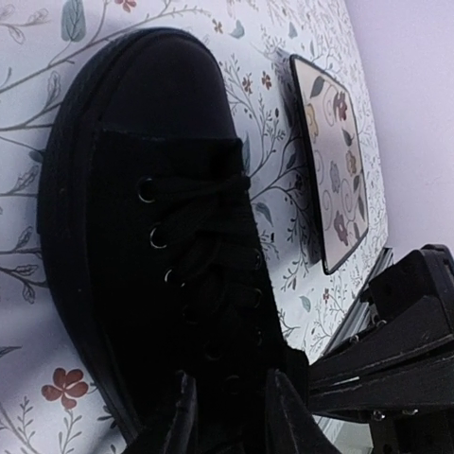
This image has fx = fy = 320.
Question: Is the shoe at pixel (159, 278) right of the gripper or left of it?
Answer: left

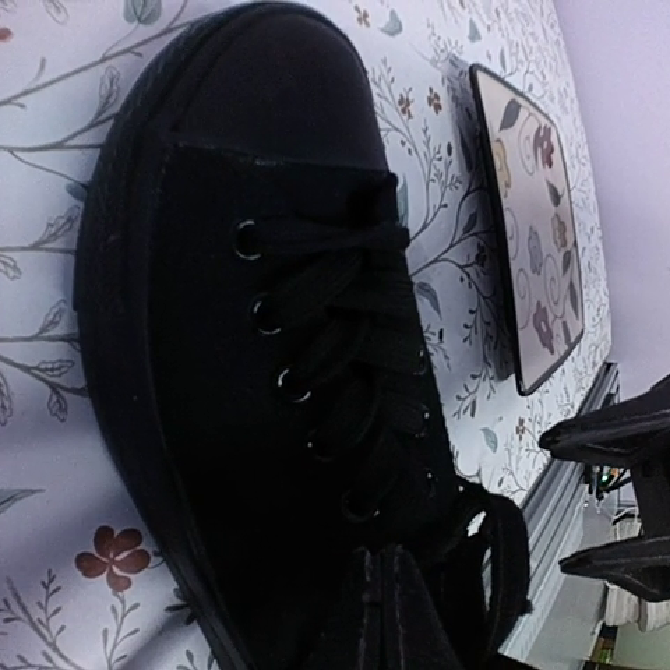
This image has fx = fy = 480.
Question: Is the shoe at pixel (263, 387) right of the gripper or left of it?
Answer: left

